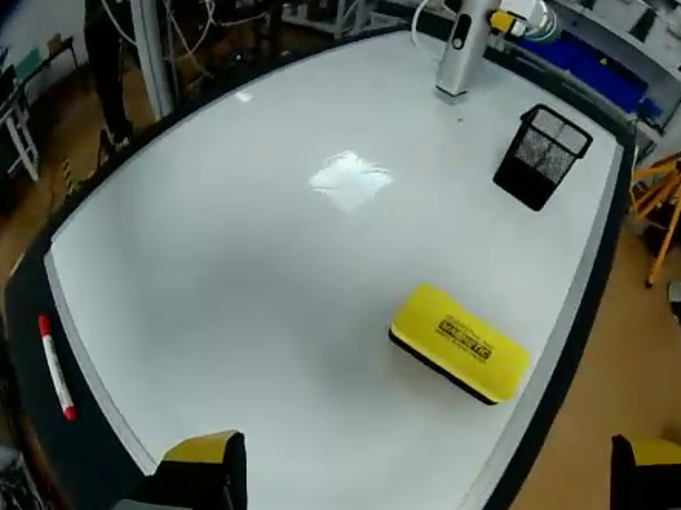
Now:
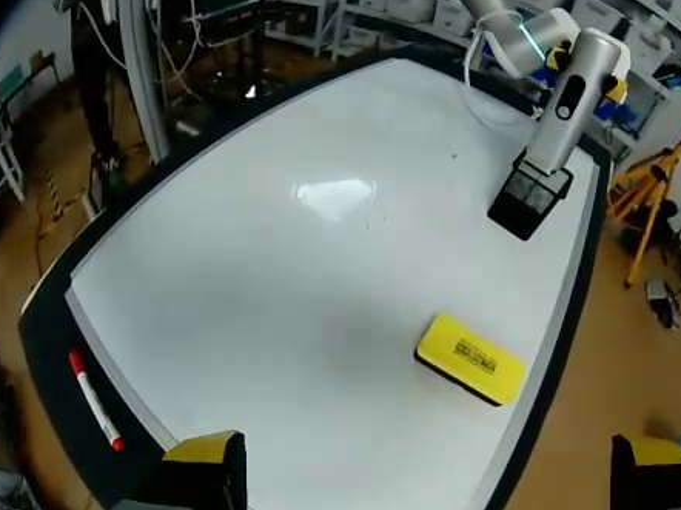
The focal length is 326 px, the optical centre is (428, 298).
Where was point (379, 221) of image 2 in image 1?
[367, 181]
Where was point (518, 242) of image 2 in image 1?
[529, 213]
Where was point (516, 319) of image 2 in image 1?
[523, 300]
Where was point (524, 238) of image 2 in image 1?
[536, 207]
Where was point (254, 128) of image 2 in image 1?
[248, 93]
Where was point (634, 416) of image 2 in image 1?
[649, 424]
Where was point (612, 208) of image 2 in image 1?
[635, 205]
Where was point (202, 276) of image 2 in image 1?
[169, 238]
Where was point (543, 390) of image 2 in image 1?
[550, 389]
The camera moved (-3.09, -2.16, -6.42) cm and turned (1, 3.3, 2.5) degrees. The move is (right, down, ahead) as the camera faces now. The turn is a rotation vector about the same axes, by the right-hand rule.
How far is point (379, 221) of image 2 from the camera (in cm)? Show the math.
Match in image 1: (367, 181)
Lens distortion: too large to triangulate
Depth by eye: about 40.0 cm
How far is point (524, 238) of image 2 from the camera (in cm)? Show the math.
Match in image 1: (536, 207)
Lens distortion: too large to triangulate
Depth by eye: about 44.6 cm
